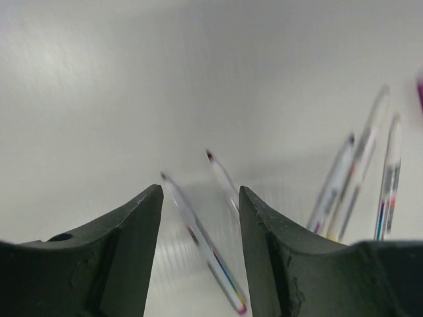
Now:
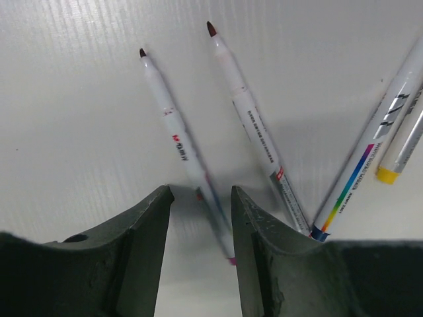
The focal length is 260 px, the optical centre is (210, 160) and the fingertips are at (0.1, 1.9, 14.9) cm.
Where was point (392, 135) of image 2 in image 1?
[333, 215]
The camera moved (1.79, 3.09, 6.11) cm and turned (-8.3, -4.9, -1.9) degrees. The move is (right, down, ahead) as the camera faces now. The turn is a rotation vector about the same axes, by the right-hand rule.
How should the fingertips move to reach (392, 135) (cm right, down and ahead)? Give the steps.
Match in image 1: (333, 215)
Lens distortion: small
Without the rotation = (333, 215) rotated by (8.3, 4.9, 1.9) degrees = (357, 183)
Disparity in y = 183 - 135 = 48 px
Pixels from centre = 183 - 160 = 23 px
Depth = (focal length * move down - pixels from centre * move ahead) / disparity = (260 * 3.09 - 23 * 6.11) / 48 = (803.4 - 140.53) / 48 = 662.87 / 48 = 13.8 cm
Right of the camera = (x - centre x) * depth / focal length = (392 - 210) * 13.8 / 260 = 9.7 cm
Down from the camera = (y - centre y) * depth / focal length = (135 - 160) * 13.8 / 260 = -1.3 cm
Offset = (right, down, depth) - fingertips = (9.7, -1.3, 13.8) - (0.1, 1.9, 14.9) = (9.6, -3.2, -1.1) cm
Between the fingers? no
